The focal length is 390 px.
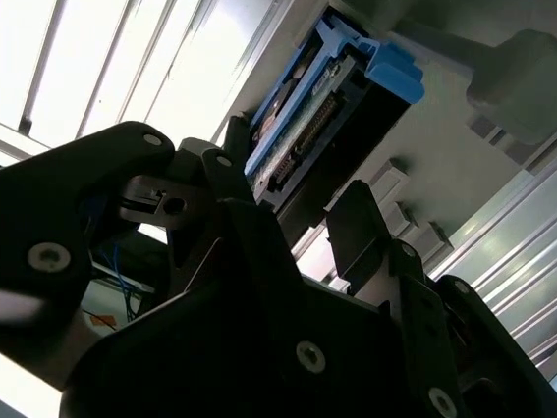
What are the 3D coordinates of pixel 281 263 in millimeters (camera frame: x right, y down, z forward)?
(1, 11, 82)

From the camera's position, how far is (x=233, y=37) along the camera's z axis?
0.25 metres

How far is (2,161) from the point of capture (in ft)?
0.96

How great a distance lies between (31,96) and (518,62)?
295mm

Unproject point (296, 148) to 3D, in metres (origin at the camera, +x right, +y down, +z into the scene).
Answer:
(0.006, -0.020, 0.127)

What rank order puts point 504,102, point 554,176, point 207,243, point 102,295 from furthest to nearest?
point 102,295 > point 554,176 > point 504,102 > point 207,243

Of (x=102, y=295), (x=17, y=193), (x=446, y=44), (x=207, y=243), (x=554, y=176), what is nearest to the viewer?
(x=17, y=193)

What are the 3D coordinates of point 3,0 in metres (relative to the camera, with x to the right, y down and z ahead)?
(-0.176, -0.133, 0.236)

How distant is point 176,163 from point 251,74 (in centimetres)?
16.5

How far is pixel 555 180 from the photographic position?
0.992ft

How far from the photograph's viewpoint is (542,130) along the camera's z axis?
0.13 metres

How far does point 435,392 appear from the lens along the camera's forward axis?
71 mm

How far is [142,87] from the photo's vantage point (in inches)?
10.49

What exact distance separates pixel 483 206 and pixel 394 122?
23.6 centimetres

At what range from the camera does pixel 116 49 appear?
0.829 ft

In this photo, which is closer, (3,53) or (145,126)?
(145,126)

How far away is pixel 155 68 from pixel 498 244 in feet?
1.02

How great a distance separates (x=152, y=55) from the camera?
10.02 inches

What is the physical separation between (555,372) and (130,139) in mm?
446

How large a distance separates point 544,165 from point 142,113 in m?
0.28

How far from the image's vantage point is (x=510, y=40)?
12.8 cm

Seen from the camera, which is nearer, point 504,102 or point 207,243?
point 207,243

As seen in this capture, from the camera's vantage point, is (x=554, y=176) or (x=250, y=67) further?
(x=554, y=176)
